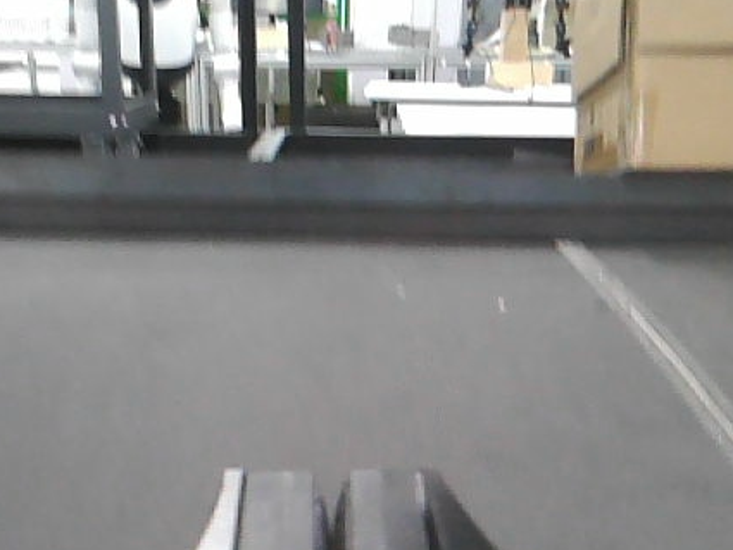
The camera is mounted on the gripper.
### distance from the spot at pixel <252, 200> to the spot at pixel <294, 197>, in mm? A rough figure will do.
The distance is about 47 millimeters.

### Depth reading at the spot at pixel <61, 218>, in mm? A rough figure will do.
Around 956 millimeters.

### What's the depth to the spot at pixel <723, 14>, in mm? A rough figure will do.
That's 890 millimeters.

